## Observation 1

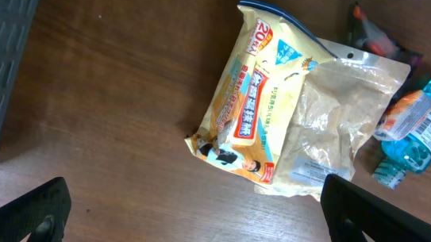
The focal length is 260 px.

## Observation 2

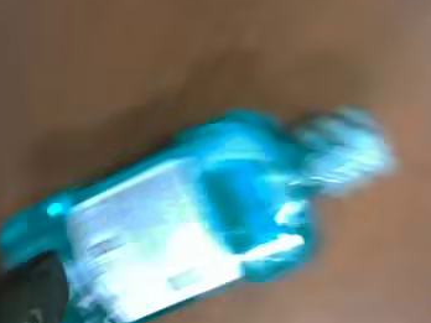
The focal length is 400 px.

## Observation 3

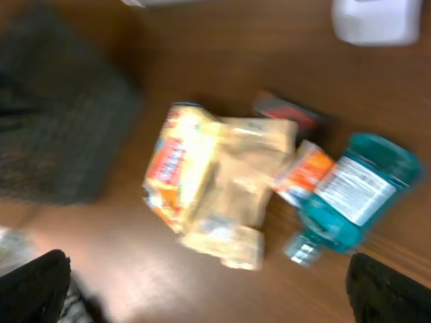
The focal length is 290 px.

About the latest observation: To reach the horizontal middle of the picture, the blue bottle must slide left.
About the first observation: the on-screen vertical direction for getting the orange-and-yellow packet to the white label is down
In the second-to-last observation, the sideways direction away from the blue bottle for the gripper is right.
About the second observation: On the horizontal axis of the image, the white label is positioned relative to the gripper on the left.
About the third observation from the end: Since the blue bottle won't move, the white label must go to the right in the image to meet it.
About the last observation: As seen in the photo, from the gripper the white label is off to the right.
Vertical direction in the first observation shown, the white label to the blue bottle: up.
